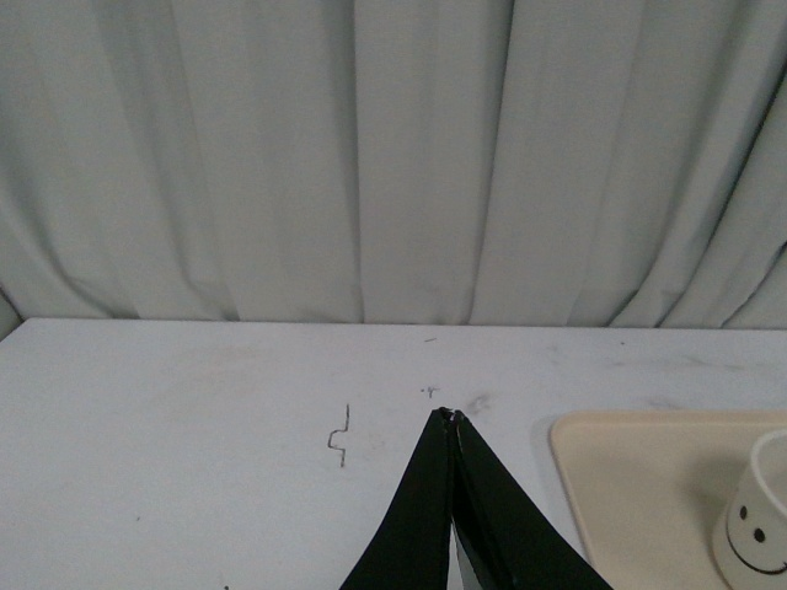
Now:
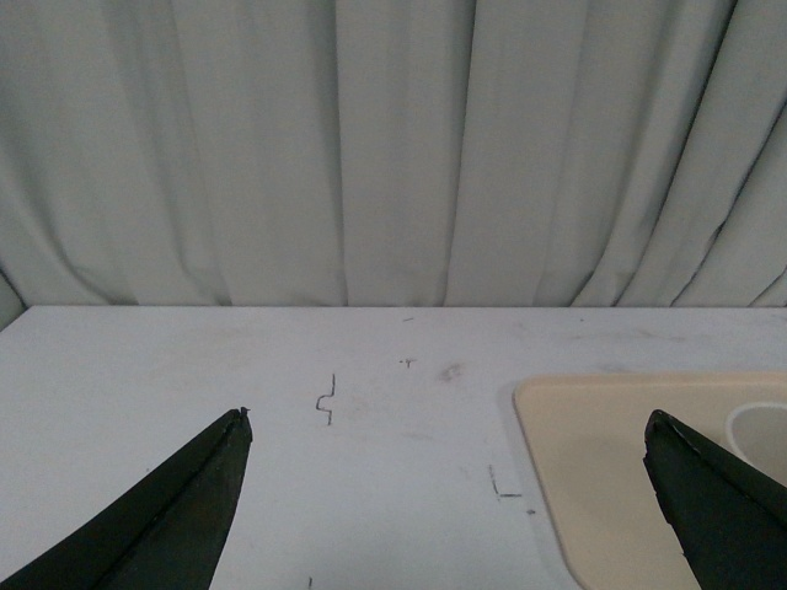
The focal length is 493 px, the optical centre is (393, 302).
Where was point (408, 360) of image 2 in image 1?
[431, 389]
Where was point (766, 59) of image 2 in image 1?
out of view
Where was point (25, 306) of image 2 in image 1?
[21, 319]
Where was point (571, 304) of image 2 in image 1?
[609, 324]
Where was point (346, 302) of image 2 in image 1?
[362, 320]
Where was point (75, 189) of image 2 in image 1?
[68, 196]
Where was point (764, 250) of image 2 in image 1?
out of view
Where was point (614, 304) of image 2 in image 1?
[657, 325]
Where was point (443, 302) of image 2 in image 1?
[468, 321]
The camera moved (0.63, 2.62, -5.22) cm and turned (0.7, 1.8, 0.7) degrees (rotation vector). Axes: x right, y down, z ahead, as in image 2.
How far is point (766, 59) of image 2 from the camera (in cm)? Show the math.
In image 1: out of view, so can't triangulate
Depth by eye ≈ 43.2 cm
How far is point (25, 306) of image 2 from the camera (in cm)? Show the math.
In image 1: (21, 319)
Lens distortion: small
With the camera's turn undone = (21, 319) rotated by (-0.7, -1.8, -0.7) degrees = (-4, 330)
Parallax in x = -4 - 25 = -29 px
Pixels from centre = -4 - 393 = -397 px
Depth = (focal length · move right - pixels from centre · move ahead) / parallax = (493 · 0.63 - (-397) · (-5.22)) / (-29) = (310.59 - 2072.34) / (-29) = -1761.75 / (-29) = 60.8 cm
